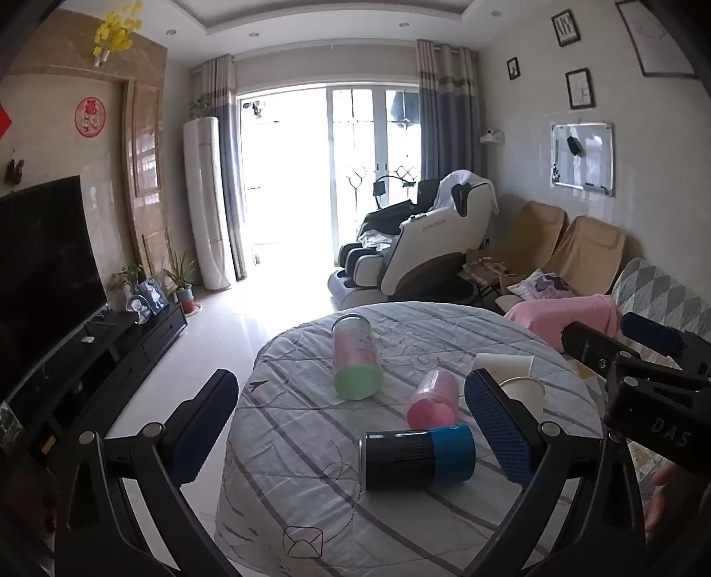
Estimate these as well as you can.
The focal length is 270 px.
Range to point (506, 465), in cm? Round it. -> 7
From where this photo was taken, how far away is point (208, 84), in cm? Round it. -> 192
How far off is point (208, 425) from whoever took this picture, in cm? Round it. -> 8
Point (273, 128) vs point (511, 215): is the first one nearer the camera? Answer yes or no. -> No.
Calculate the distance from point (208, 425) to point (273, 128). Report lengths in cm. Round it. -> 351
